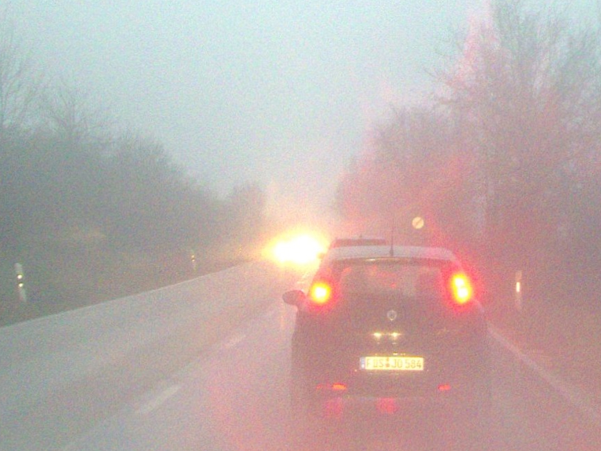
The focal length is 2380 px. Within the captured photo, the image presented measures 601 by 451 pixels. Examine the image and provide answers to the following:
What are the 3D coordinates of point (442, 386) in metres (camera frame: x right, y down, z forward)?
(1.11, 1.25, 18.52)

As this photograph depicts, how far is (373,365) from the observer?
1857 cm

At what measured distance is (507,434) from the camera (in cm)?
1838

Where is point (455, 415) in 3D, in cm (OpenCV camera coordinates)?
(121, 147, 1848)

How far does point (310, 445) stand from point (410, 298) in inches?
54.8

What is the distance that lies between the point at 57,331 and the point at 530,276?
9.13 metres

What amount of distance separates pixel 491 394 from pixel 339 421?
1.21 meters

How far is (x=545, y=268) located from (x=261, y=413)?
27894mm

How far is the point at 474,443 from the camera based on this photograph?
60.8 feet

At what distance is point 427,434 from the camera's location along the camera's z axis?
1852cm

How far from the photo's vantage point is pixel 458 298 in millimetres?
18652

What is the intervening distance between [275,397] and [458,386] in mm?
1439

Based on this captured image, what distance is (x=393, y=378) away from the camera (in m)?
18.5

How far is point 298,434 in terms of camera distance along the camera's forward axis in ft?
60.9

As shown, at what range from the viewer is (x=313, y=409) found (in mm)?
18361

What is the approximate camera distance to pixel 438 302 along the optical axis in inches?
732

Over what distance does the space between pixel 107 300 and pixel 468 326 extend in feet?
90.3

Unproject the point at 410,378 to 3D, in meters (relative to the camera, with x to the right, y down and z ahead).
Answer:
(0.85, 1.18, 18.54)
